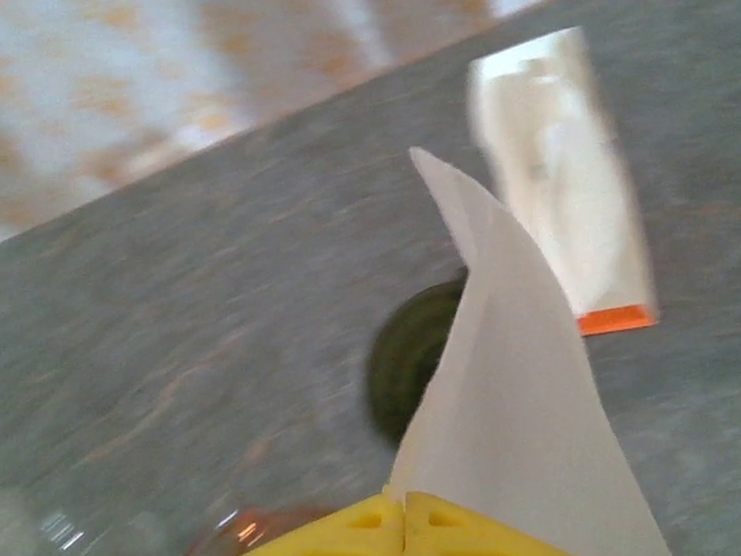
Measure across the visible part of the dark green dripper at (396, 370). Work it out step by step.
True size ≈ 8.6 cm
Edges: (371, 421), (439, 284)
Apparent size = √((439 − 371)² + (421 − 284)²) = 153 px
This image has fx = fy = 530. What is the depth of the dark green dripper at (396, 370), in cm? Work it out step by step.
Depth = focal length × true size ÷ apparent size = 530 × 8.6 ÷ 153 = 29.8 cm
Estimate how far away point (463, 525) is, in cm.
7.8
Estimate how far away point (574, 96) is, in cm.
27.3
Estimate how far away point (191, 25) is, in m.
0.46
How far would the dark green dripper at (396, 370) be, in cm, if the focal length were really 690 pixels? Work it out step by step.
Depth = focal length × true size ÷ apparent size = 690 × 8.6 ÷ 153 = 38.8 cm
